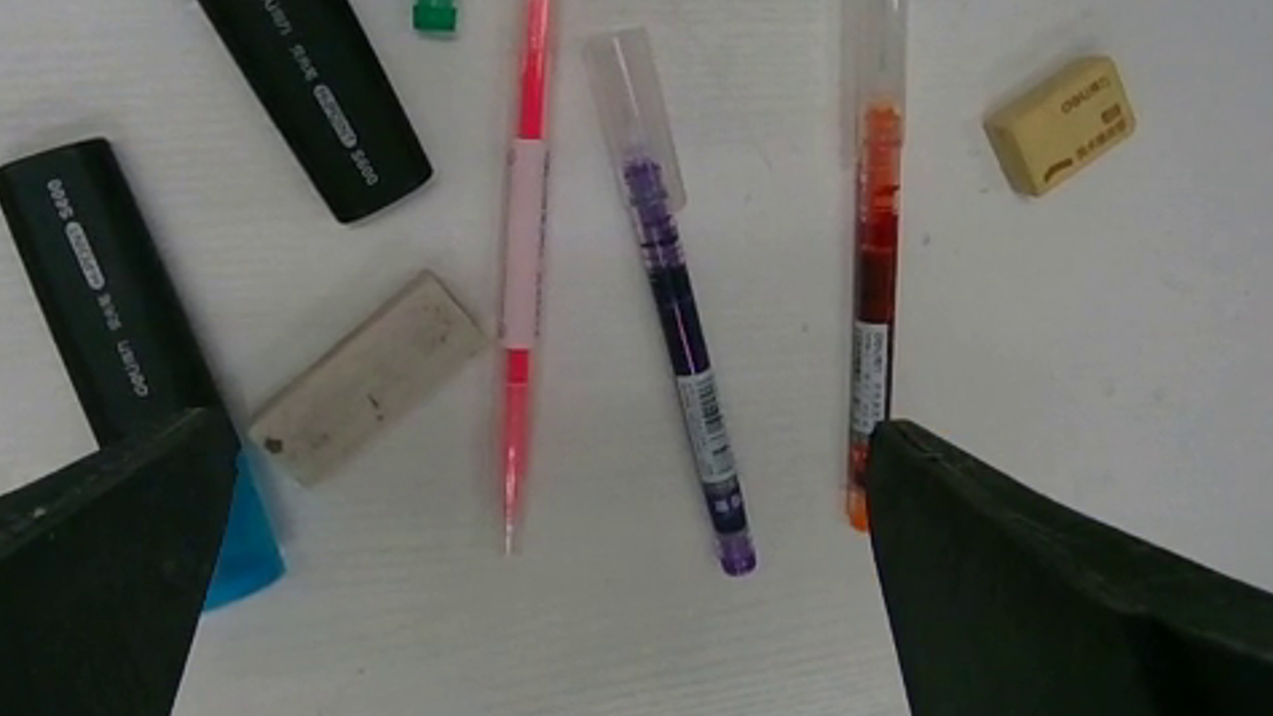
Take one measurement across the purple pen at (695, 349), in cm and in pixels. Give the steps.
True span ≈ 13.9 cm
Opposite edges: (612, 33), (752, 567)
Span in the image = √((752 - 612)² + (567 - 33)²) = 552 px
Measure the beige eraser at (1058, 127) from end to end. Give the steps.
True span ≈ 3.5 cm
Opposite edges: (999, 164), (1123, 89)
Span in the image = √((1123 - 999)² + (164 - 89)²) = 145 px
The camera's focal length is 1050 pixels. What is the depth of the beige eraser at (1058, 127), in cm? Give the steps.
Distance = focal length × true span / span in the image = 1050 × 3.5 / 145 = 25.3 cm
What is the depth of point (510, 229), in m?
0.237
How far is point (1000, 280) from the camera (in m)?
0.278
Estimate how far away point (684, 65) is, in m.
0.245
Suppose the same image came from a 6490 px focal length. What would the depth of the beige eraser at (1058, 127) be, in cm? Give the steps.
Distance = focal length × true span / span in the image = 6490 × 3.5 / 145 = 156.7 cm
